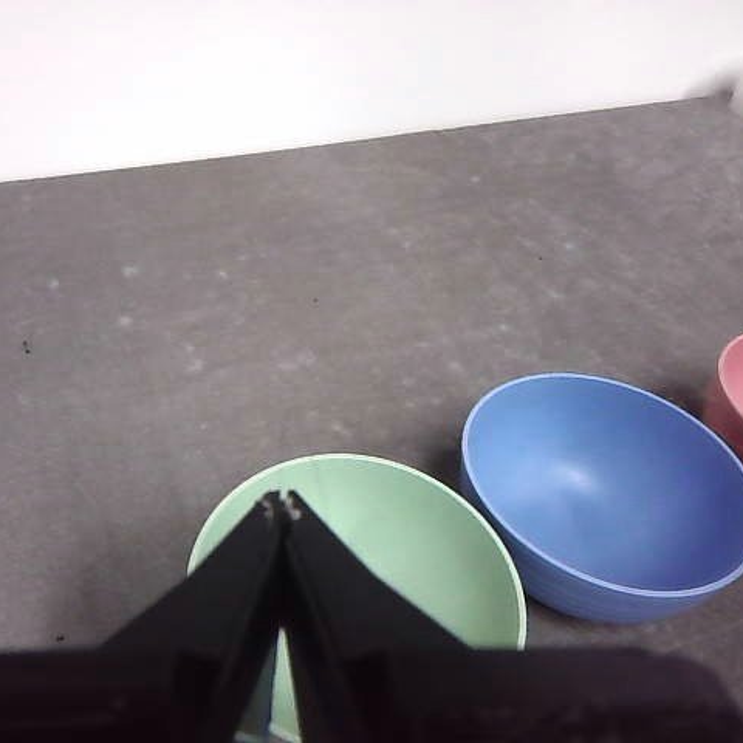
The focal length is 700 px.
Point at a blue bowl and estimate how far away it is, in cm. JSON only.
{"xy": [610, 493], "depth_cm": 43.3}
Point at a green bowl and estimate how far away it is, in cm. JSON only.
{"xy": [424, 548], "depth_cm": 36.7}
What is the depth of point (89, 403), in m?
0.504
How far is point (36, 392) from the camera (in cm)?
51.0
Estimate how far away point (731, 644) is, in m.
0.379
